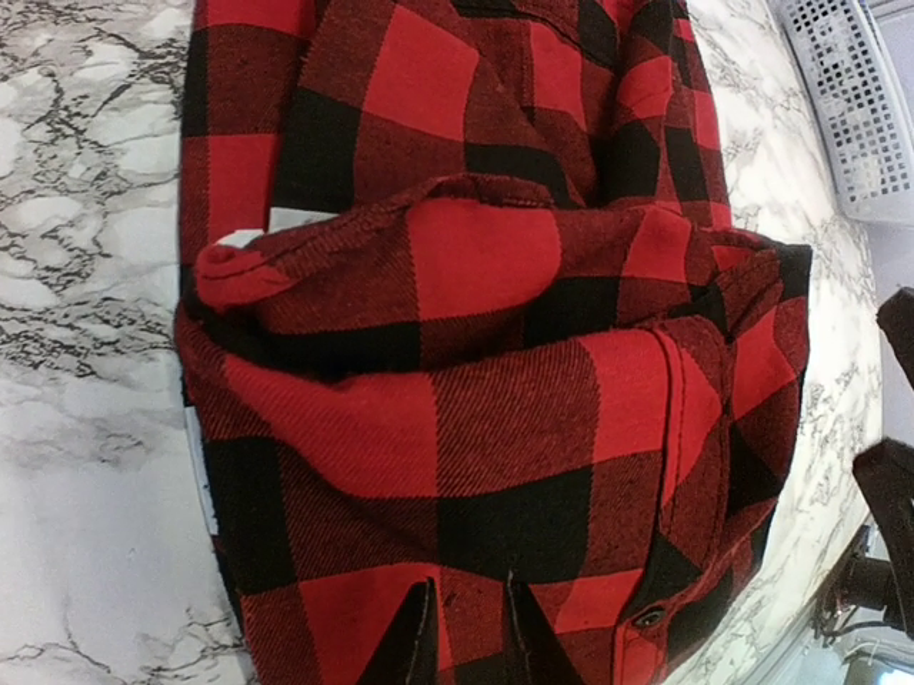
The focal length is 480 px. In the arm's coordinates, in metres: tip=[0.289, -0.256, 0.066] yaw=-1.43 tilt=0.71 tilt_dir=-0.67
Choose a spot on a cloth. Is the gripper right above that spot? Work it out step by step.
Cloth: pixel (524, 367)
Spot straight below the gripper: (422, 567)
Offset right in the picture ≈ 0.012 m
Offset up in the picture ≈ 0.050 m
Picture right, in the arm's axes = (cos(yaw), sin(yaw)) = (cos(-1.43), sin(-1.43)) = (0.140, -0.990)
Picture up, in the arm's axes = (-sin(yaw), cos(yaw)) = (0.990, 0.140)
Move = offset right · picture right + offset up · picture up = 0.012 · (0.140, -0.990) + 0.050 · (0.990, 0.140) = (0.051, -0.005) m
New position = tip + move = (0.289, -0.256) + (0.051, -0.005) = (0.340, -0.261) m
Distance to move = √(0.051² + (-0.005)²) = 0.051 m
Lined up (within 0.02 m)? 0.051 ≥ 0.02, so no
